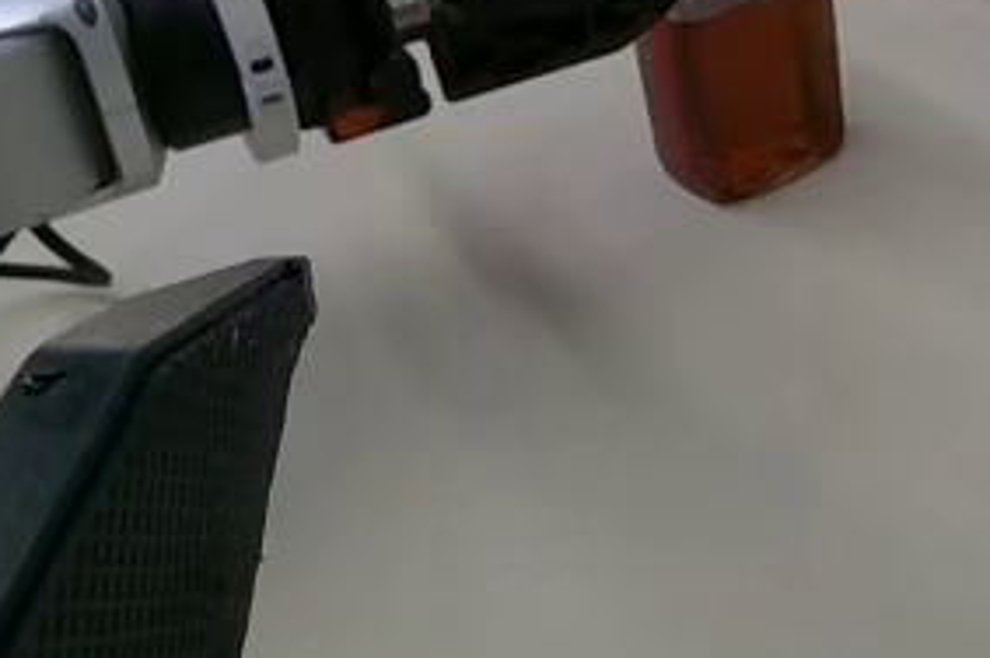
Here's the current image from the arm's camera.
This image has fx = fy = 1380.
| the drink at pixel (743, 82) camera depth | 0.40 meters. |
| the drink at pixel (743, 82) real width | 0.06 meters. |
